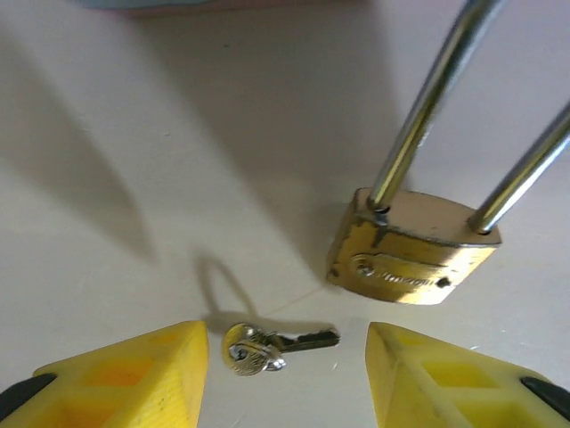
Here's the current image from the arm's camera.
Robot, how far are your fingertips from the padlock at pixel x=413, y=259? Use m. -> 0.042 m
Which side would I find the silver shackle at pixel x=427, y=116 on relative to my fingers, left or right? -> right
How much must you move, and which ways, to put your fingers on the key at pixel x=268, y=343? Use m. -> left: 0.006 m, down: 0.008 m and forward: 0.005 m
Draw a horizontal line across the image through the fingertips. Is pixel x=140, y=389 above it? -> no
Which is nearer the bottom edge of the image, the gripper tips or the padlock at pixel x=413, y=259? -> the gripper tips
